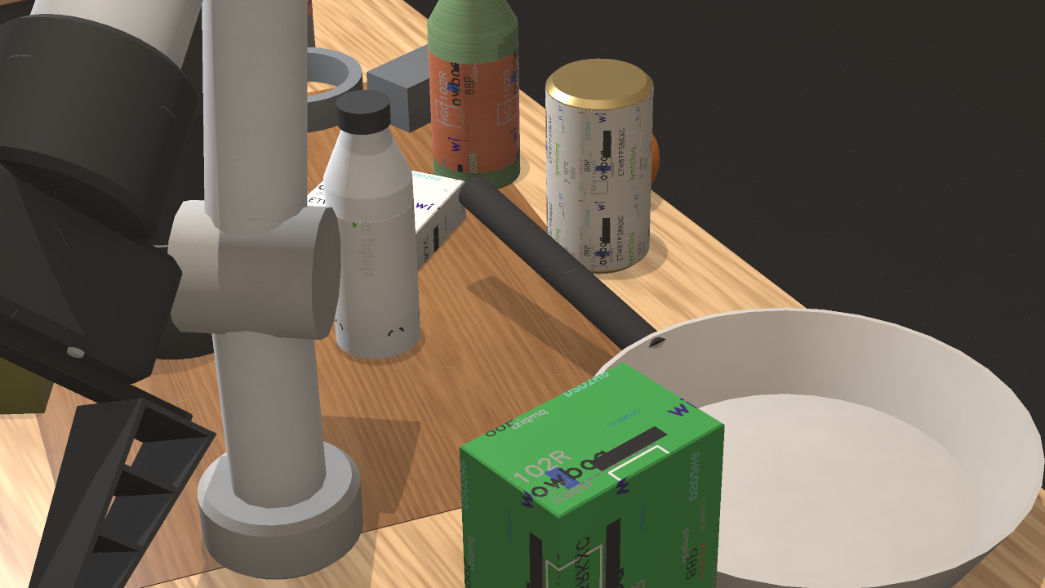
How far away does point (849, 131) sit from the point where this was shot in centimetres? I'd estimate 289.4 cm.
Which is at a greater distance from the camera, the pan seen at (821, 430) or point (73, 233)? The pan seen at (821, 430), it's more distant.
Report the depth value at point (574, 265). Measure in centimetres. It's roughly 108.7 cm from the lens.
